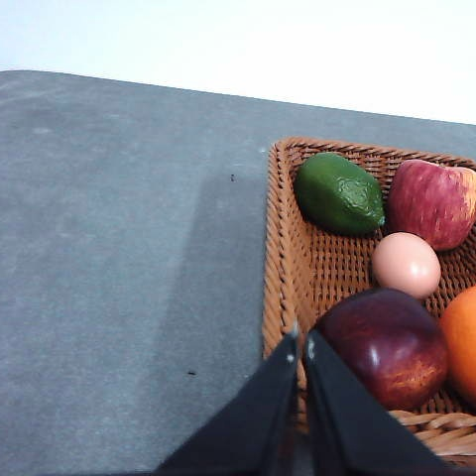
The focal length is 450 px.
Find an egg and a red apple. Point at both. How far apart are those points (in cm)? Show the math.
Egg: at (407, 267), depth ≈ 29.0 cm
Red apple: at (433, 200), depth ≈ 33.6 cm
Difference in the image plane ≈ 5.5 cm
Depth difference = 33.6 − 29.0 = 4.6 cm
Distance = √(difference in the image plane² + depth difference²) = √(5.5² + 4.6²) = 7.2 cm
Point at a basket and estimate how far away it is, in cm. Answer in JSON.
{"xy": [316, 267], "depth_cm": 33.8}
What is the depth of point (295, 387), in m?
0.100
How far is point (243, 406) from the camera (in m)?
0.087
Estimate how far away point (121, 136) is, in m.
0.508
